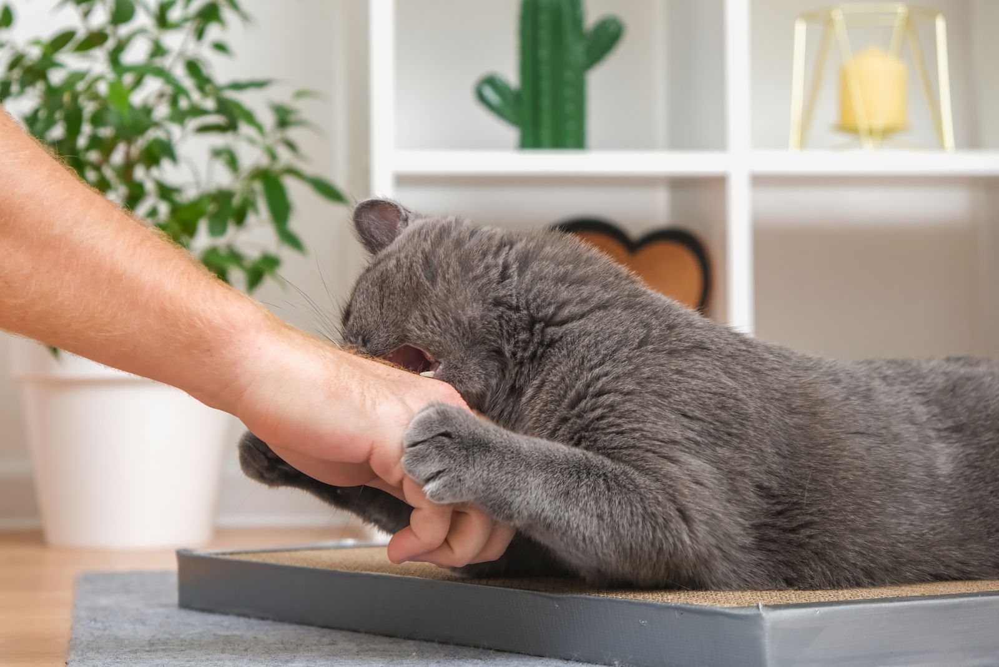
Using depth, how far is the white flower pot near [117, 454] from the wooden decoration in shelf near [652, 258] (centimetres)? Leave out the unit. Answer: 61
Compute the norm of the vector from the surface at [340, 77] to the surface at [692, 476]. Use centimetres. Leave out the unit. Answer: 97
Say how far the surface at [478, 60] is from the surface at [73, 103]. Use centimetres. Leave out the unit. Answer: 50
